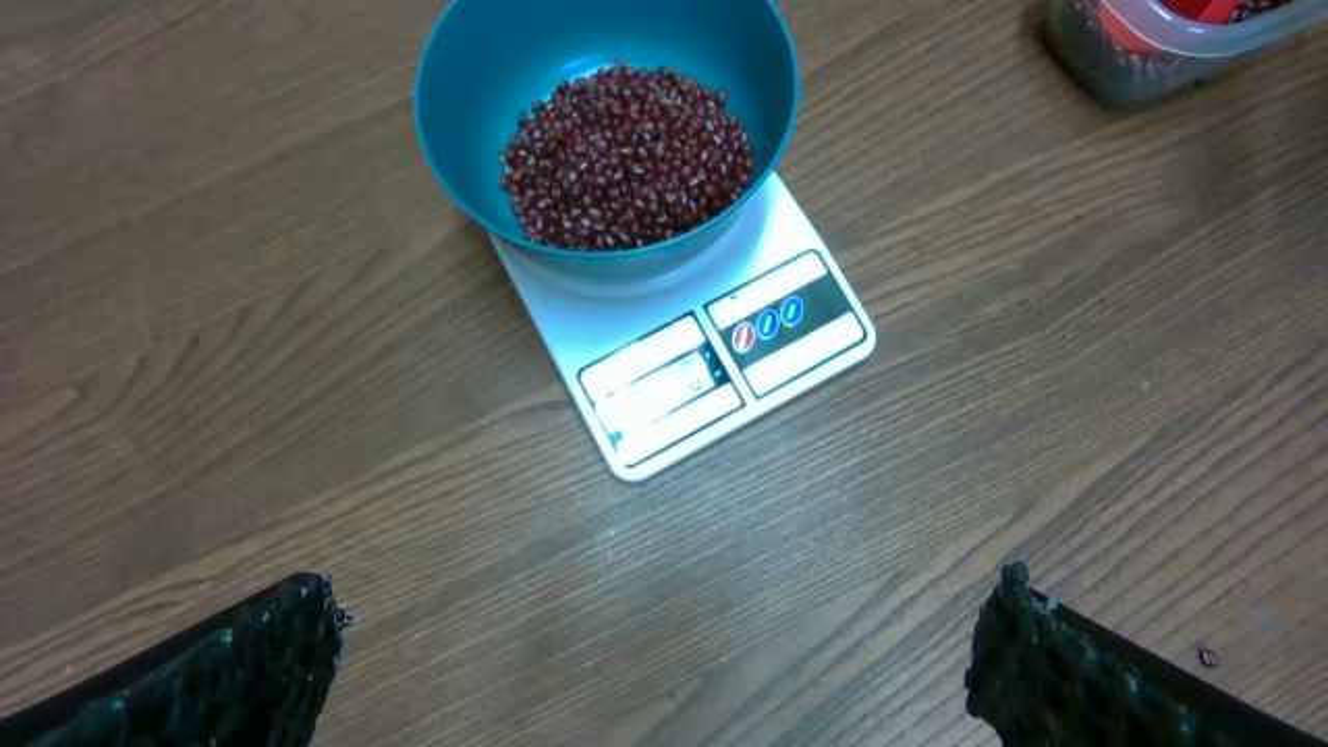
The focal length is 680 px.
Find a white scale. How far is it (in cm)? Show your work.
Position in the image: (689, 345)
Edges: (556, 366), (814, 232)
Apparent span = sqrt((814 - 556)^2 + (366 - 232)^2) = 291 px
Actual span: about 15.2 cm
Depth = focal length * actual span / apparent span = 680 * 15.2 / 291 = 35.5 cm
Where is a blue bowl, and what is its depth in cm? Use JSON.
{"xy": [509, 44], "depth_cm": 33.4}
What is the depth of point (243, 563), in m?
0.34
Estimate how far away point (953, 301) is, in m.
0.37
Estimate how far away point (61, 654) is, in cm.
33.3
